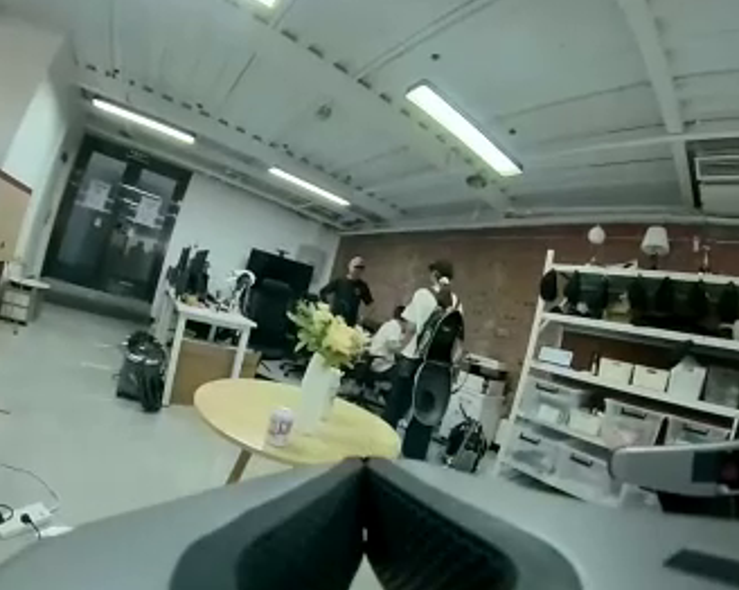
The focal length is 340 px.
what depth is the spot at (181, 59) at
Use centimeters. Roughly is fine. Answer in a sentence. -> In camera coordinates, the spot at (181, 59) has a depth of 261 cm.
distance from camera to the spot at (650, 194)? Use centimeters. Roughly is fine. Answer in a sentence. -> The camera is separated from the spot at (650, 194) by 284 cm.
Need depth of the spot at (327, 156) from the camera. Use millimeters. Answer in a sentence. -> The range from the camera to the spot at (327, 156) is 4248 mm.
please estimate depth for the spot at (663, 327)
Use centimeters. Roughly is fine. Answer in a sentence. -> From the lens, the spot at (663, 327) is about 206 cm away.
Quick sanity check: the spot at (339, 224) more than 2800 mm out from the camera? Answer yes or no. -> yes
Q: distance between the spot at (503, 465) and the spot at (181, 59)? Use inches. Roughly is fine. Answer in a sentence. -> The spot at (503, 465) and the spot at (181, 59) are 190 in apart.
